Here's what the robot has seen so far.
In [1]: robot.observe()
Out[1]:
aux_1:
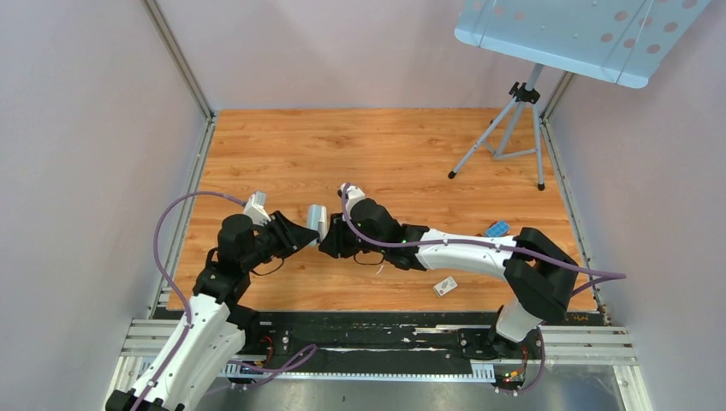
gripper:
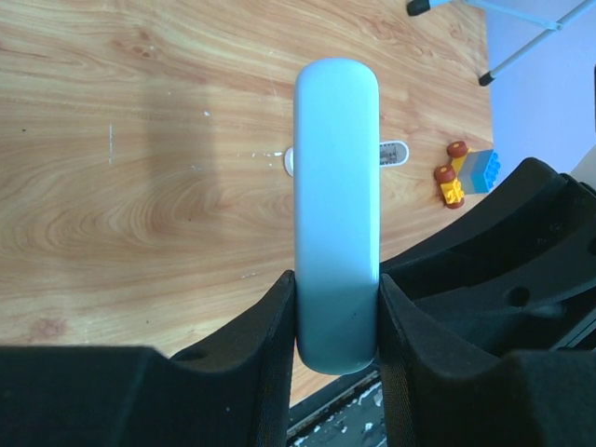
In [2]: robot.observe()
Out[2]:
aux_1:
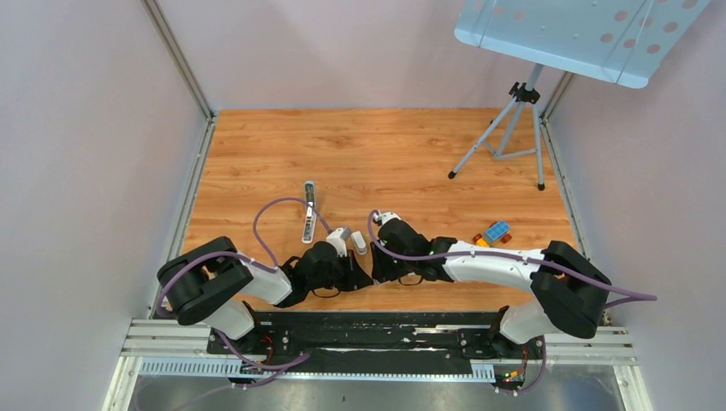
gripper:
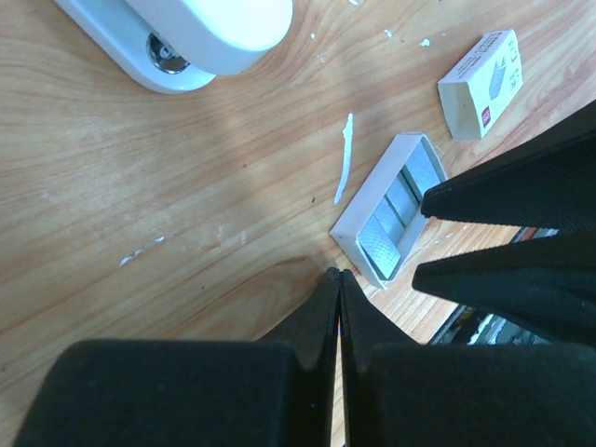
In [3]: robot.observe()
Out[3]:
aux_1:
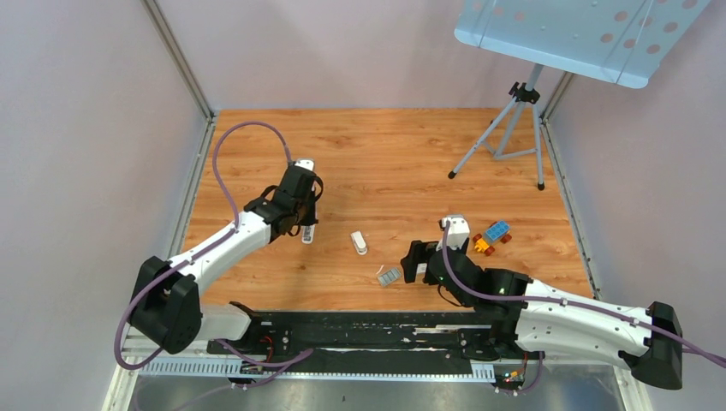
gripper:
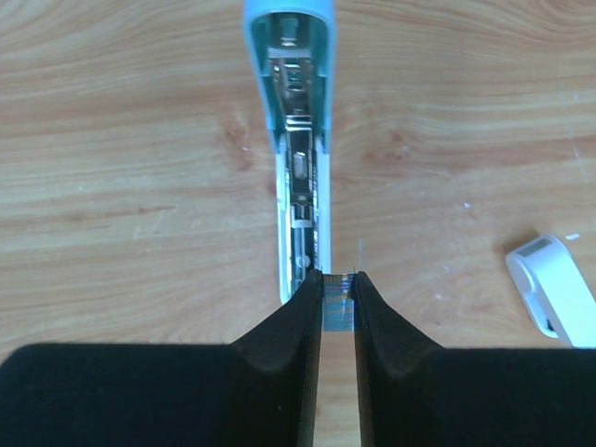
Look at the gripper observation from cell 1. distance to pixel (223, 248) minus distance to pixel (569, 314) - 15.5 cm
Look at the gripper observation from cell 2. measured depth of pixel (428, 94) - 17.9 cm
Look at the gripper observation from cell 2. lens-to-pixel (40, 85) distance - 9.1 cm
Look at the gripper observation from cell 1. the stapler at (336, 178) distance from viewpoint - 12.4 cm
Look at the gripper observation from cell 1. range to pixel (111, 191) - 24.0 cm
